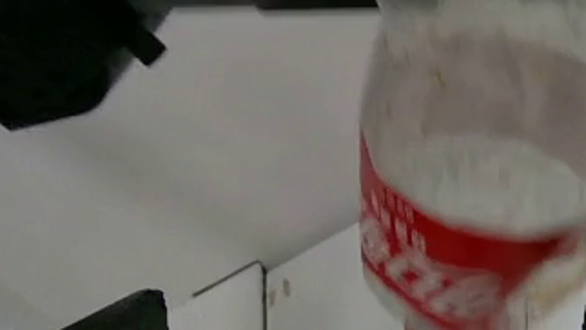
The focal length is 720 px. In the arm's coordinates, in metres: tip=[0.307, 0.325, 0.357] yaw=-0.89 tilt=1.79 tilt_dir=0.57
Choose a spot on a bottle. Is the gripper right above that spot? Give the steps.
Bottle: at (536, 44)
Spot straight below the gripper: (375, 300)
Gap right in the image ≈ 0.050 m
Gap up in the image ≈ -0.005 m (as if seen from straight overhead; perspective puts the point's pixel above the landing spot)
Image right, in the arm's axes = (cos(yaw), sin(yaw)) = (cos(-0.89), sin(-0.89)) = (0.629, -0.777)
Image up, in the arm's axes = (-sin(yaw), cos(yaw)) = (0.777, 0.629)
Move = gap right * image right + gap up * image up = 0.050 * (0.629, -0.777) + (-0.005) * (0.777, 0.629) = (0.028, -0.042) m
Goal = tip + move = (0.307, 0.325) + (0.028, -0.042) = (0.335, 0.283) m
Distance to move = sqrt(0.028^2 + (-0.042)^2) = 0.050 m
Lined up (within 0.02 m)? 0.050 >= 0.02, so no
